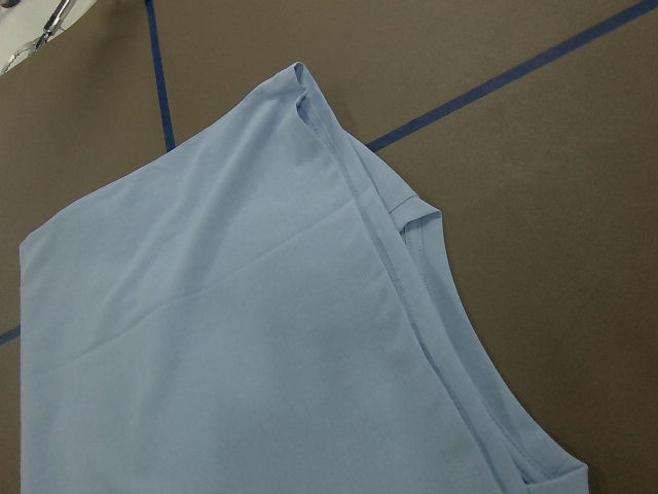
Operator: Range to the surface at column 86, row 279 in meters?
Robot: 0.422
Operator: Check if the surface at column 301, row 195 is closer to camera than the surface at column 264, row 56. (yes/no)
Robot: yes
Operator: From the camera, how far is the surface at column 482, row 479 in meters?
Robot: 0.245
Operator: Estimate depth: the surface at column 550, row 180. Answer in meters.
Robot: 0.292
